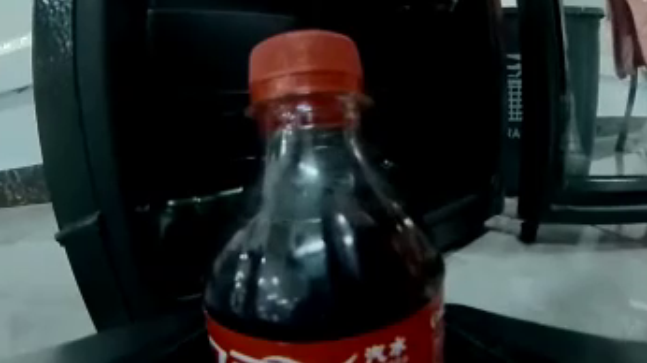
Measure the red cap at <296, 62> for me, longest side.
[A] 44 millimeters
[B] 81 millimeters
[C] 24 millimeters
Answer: [A] 44 millimeters
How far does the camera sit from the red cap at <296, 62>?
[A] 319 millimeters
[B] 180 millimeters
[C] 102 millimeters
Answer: [C] 102 millimeters
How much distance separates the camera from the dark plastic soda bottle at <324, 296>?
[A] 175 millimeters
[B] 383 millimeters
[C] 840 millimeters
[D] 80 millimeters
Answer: [D] 80 millimeters
